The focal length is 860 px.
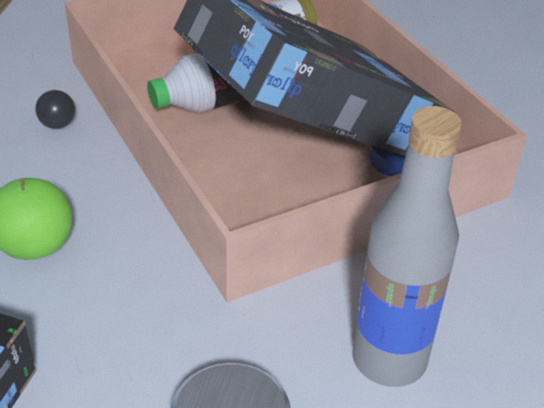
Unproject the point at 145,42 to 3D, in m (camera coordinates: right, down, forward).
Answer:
(-0.146, -0.187, 0.998)

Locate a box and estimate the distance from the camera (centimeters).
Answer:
[304,70], 68.9 centimeters

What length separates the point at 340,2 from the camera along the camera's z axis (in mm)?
990

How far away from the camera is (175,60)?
978mm

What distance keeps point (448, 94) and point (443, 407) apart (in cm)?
33.7

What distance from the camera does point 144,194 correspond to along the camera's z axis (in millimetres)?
814

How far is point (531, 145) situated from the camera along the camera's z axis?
0.887m

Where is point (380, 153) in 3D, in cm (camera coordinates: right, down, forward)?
(10.5, -4.9, 83.5)

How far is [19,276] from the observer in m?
0.732

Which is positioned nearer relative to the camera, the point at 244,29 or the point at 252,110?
the point at 244,29

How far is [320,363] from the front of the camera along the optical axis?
0.675 meters

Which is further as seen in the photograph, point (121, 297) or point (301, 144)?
point (301, 144)

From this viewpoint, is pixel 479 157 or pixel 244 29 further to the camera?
pixel 479 157

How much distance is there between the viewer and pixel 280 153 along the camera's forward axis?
0.861 metres

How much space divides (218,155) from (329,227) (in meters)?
0.180

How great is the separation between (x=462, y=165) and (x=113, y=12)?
0.433 meters

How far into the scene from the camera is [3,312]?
2.306 ft

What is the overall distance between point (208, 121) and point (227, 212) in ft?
0.458
